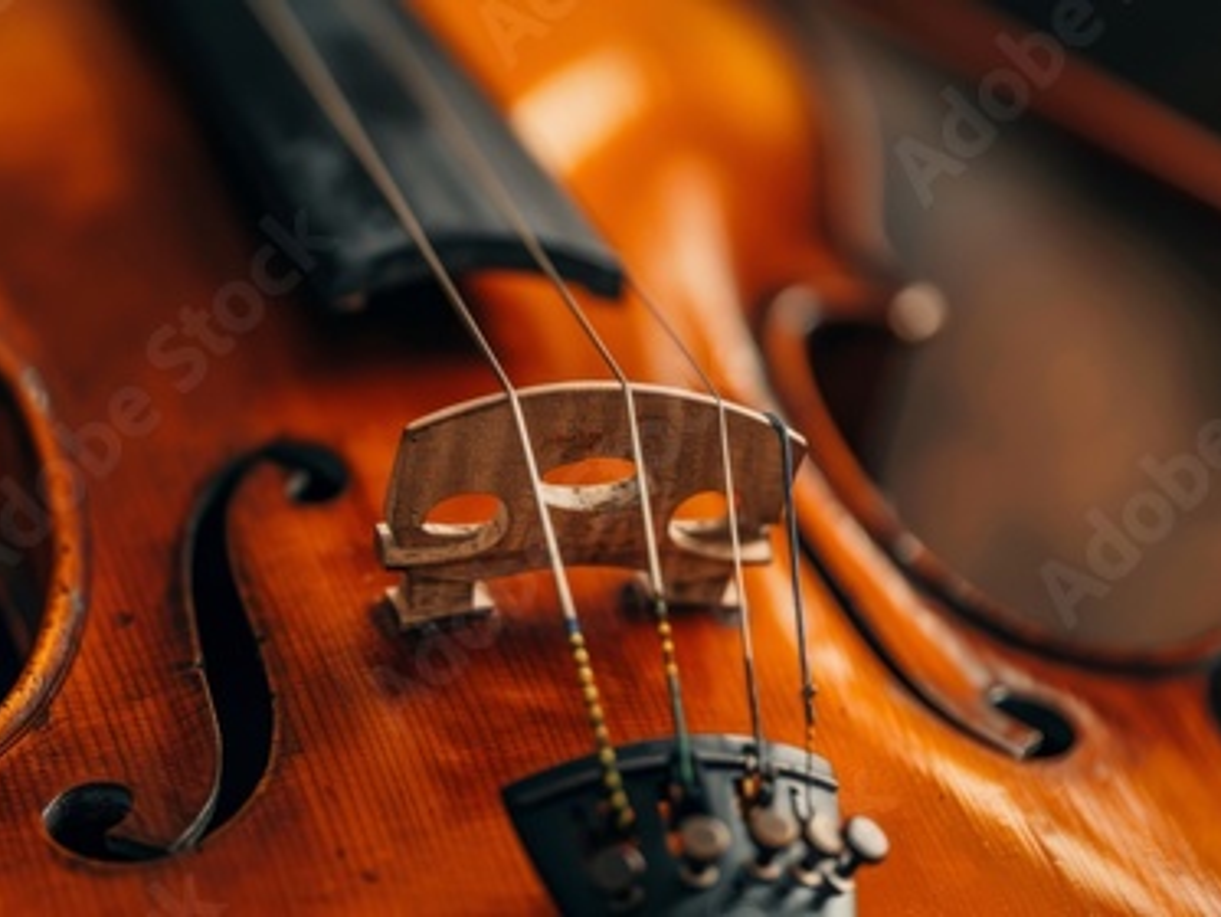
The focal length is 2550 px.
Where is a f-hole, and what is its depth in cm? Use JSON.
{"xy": [220, 666], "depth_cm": 25.6}
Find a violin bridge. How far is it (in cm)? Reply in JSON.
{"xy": [577, 492], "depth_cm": 25.2}
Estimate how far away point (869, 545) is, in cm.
29.7
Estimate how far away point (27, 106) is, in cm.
31.8
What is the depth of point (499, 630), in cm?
25.6
